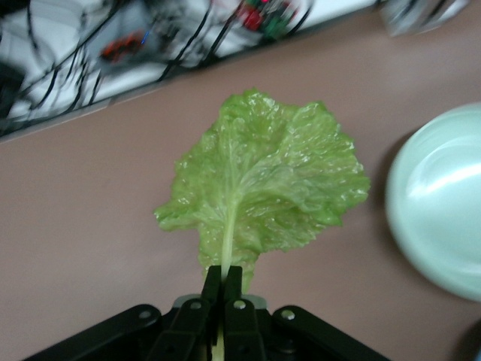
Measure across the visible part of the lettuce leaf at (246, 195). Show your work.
Physical span: about 11.3 cm
Opposite edges: (199, 240), (331, 115)
Span in the image = sqrt((331 - 199)^2 + (240 - 115)^2) = 182 px
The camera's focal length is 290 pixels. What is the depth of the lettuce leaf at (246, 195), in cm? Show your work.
Depth = focal length * physical span / span in the image = 290 * 11.3 / 182 = 18.0 cm
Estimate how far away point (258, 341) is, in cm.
8.9
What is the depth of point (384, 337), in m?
0.310
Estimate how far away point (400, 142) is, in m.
0.336
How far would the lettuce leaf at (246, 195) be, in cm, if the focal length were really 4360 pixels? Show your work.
Depth = focal length * physical span / span in the image = 4360 * 11.3 / 182 = 270.7 cm
